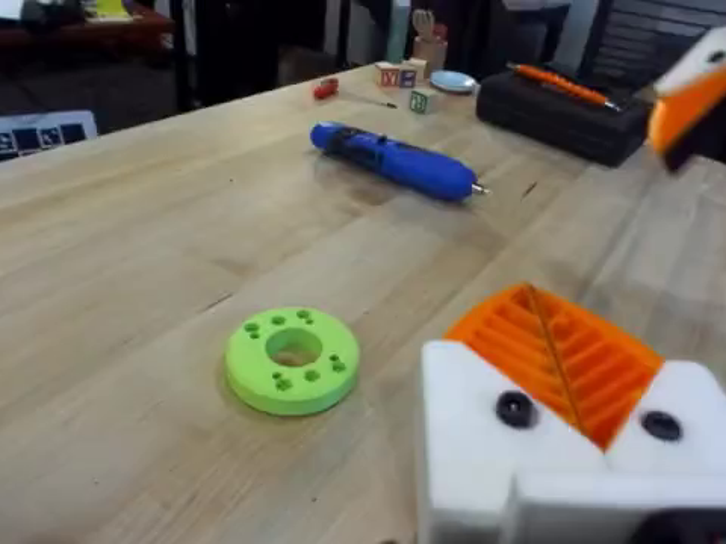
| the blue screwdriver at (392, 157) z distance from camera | 0.615 metres |
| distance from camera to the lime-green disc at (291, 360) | 0.387 metres |
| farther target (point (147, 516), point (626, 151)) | Point (626, 151) |
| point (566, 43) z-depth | 2.248 metres |
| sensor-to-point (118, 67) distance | 3.406 metres |
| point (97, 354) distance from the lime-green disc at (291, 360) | 0.128 metres |
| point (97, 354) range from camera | 0.380 metres |
